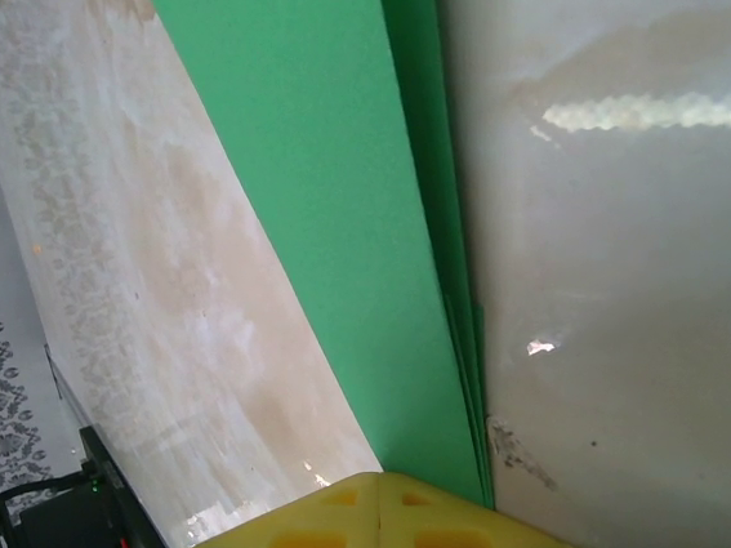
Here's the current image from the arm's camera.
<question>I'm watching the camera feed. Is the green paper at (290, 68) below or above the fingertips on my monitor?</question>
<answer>above</answer>
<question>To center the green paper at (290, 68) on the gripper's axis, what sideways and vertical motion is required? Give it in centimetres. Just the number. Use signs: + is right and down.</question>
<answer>[-1.3, -7.2]</answer>
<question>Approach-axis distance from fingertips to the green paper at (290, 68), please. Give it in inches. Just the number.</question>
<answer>0.4</answer>
